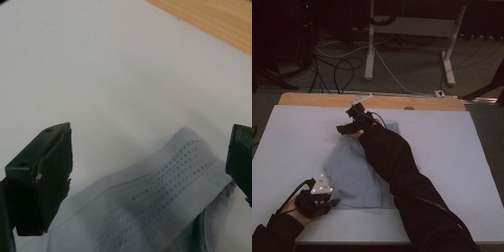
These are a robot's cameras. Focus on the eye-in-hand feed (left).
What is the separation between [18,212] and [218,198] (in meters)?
0.126

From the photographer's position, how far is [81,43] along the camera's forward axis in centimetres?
24.7

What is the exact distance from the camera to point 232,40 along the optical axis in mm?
249

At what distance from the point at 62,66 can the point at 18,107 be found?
6.0 cm

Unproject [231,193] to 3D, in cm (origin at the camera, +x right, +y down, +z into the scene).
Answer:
(7.2, 4.6, 15.5)

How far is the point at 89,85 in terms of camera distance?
0.714 ft

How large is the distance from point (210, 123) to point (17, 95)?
7.10 inches

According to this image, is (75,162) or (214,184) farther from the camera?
(75,162)

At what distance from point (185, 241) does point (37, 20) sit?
280mm

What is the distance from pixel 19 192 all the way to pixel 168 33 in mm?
221

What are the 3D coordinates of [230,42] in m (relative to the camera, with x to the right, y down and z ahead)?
(0.114, -0.091, 0.248)

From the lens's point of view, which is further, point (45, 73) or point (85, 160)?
point (45, 73)

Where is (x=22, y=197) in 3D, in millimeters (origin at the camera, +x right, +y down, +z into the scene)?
(-31, 21, 67)

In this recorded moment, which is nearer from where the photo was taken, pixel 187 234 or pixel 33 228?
pixel 33 228

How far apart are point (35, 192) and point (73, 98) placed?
0.154 metres

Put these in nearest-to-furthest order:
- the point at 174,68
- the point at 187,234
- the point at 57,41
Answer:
the point at 187,234 → the point at 174,68 → the point at 57,41

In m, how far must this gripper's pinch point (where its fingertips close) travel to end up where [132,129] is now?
0.077

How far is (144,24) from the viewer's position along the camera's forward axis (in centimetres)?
24.9

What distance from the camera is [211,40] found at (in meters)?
0.227

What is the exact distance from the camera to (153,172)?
159mm

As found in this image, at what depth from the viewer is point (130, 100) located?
0.204 metres

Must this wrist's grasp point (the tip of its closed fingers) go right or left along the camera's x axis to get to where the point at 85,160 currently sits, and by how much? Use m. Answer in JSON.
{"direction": "left", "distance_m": 0.041}

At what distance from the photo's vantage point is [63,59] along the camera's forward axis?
0.783ft

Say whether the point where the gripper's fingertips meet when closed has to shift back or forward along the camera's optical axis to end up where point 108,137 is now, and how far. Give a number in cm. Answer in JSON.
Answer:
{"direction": "forward", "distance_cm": 7.6}

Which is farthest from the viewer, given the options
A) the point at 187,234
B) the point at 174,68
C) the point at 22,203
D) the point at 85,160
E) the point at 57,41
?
the point at 57,41

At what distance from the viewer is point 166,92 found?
203 millimetres

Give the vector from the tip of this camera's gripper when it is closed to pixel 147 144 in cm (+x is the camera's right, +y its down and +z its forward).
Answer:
(0.8, 0.8, 6.9)
